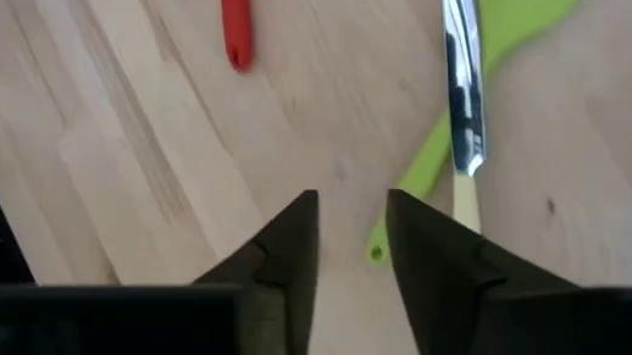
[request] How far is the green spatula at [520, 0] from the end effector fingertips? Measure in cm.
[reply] approx. 13.9cm
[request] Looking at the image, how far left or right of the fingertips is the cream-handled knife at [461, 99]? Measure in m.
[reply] 0.061m to the right
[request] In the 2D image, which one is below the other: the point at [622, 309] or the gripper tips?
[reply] the point at [622, 309]
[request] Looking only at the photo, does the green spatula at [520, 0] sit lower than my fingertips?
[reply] no
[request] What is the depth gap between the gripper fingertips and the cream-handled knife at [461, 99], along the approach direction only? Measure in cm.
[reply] approx. 8.8cm
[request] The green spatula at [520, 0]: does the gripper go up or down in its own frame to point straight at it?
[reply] up
